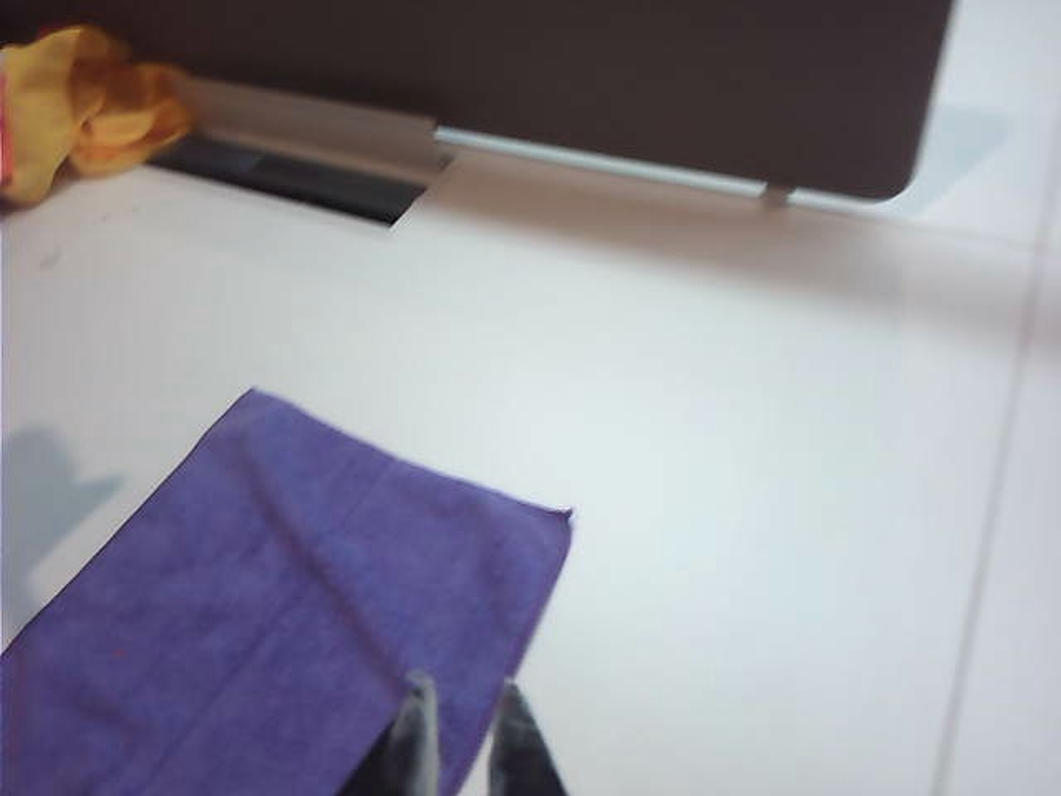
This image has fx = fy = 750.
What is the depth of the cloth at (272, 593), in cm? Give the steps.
Actual size ≈ 31.9 cm
Endpoints: (58, 593), (551, 593)
Size in pixels = 551 − 58 = 493 px
Distance from the camera = focal length × actual size ÷ size in pixels = 750 × 31.9 ÷ 493 = 48.5 cm
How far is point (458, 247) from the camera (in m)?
0.677
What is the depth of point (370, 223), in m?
0.720
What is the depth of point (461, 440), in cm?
53.3
